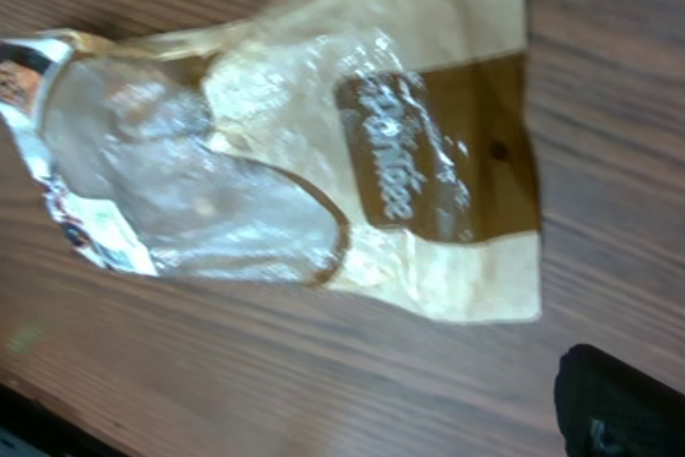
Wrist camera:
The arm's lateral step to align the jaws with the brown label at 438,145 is 0.053 m to the right.
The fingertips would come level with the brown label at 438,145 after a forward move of 0.110 m.
